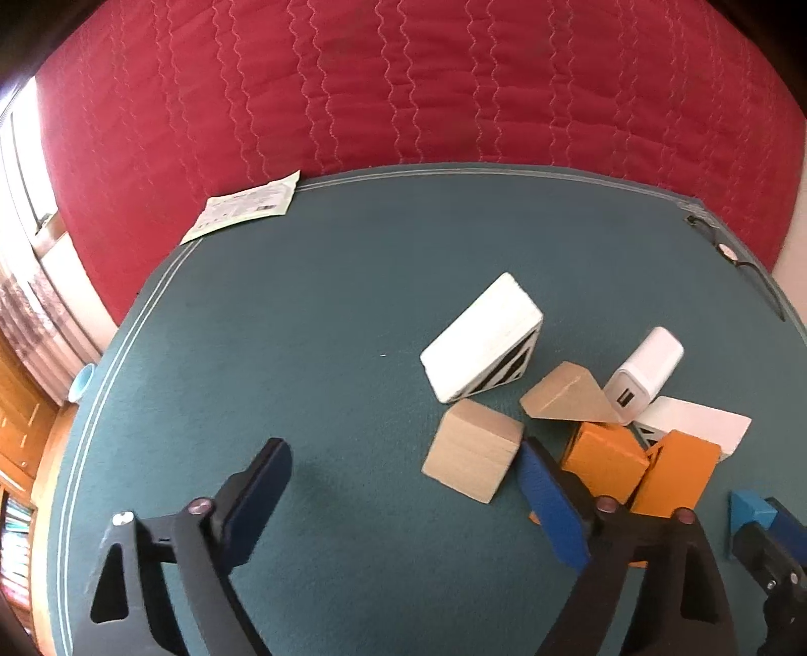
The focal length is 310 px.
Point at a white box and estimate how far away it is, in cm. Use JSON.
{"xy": [485, 349], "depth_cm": 12.4}
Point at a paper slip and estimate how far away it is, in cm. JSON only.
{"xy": [270, 199], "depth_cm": 30.0}
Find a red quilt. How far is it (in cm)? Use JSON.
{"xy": [410, 96], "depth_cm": 26.8}
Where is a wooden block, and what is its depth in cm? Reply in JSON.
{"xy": [474, 445], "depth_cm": 10.5}
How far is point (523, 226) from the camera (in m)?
0.223
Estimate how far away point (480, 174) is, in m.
0.298
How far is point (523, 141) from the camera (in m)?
0.300
